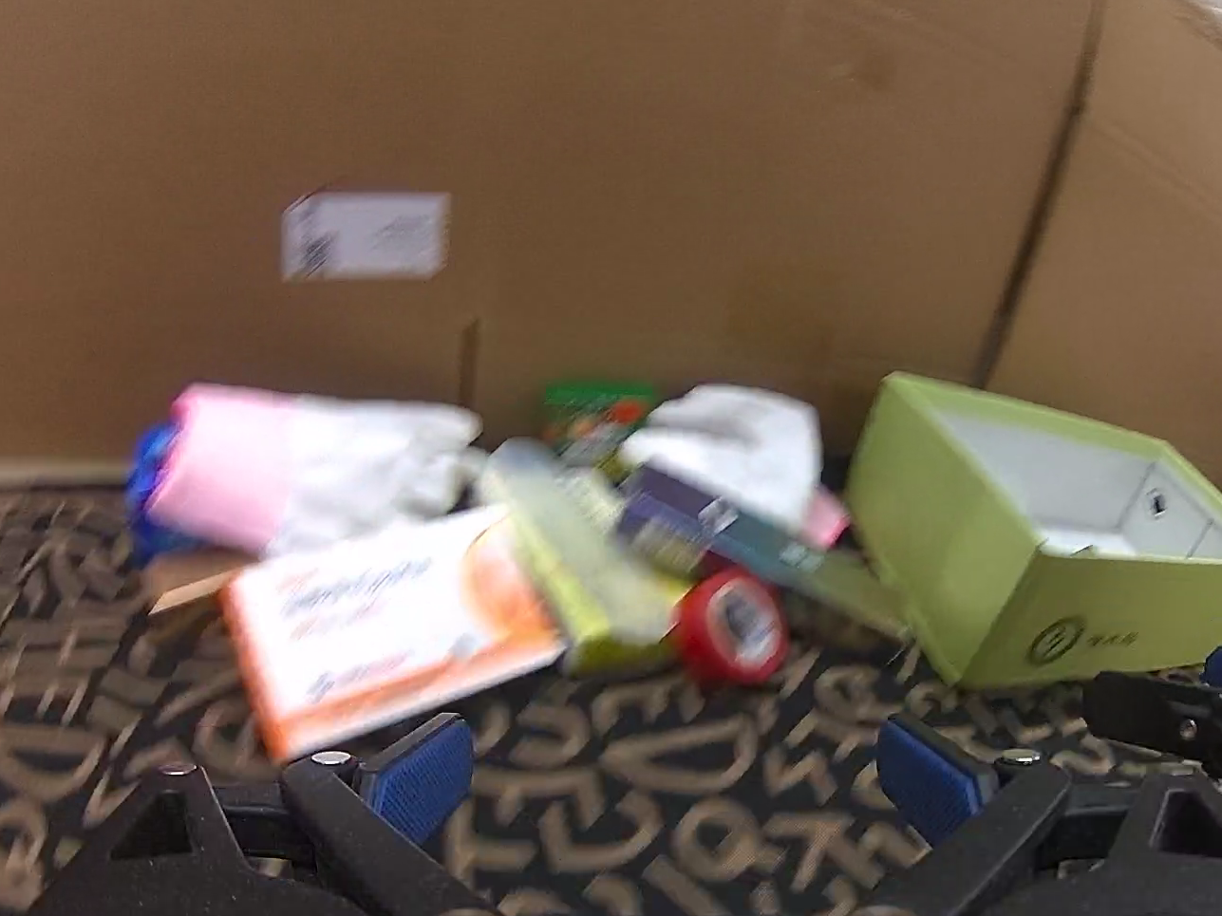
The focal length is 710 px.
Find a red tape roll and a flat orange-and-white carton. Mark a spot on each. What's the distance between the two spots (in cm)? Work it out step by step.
Red tape roll: at (730, 627), depth ~ 27.4 cm
Flat orange-and-white carton: at (388, 627), depth ~ 22.7 cm
Offset across the image ~ 12.0 cm
Depth offset = 27.4 - 22.7 = 4.7 cm
Distance = sqrt(offset across the image**2 + depth offset**2) = sqrt(12.0**2 + 4.7**2) = 12.9 cm
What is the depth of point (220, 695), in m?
0.213
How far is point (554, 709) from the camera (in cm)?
25.2
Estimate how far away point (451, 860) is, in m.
0.191
